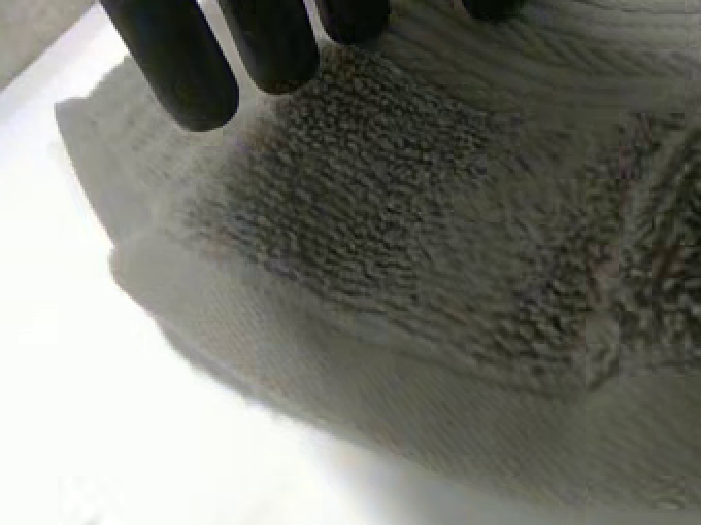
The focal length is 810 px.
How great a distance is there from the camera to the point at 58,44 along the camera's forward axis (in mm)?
684

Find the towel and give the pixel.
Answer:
(415, 202)

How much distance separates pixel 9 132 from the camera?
2.019 ft

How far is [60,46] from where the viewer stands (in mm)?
682

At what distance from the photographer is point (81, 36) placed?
0.670 meters
